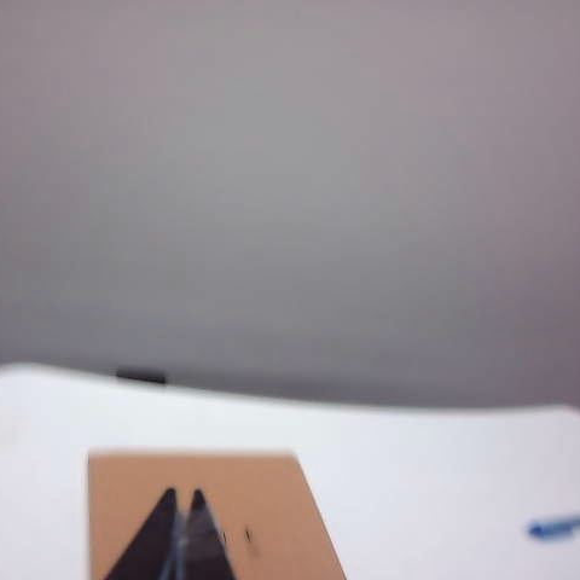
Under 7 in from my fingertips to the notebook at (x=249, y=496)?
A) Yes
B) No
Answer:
B) No
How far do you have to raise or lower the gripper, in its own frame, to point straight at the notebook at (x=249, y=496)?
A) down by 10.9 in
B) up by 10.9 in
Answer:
A) down by 10.9 in
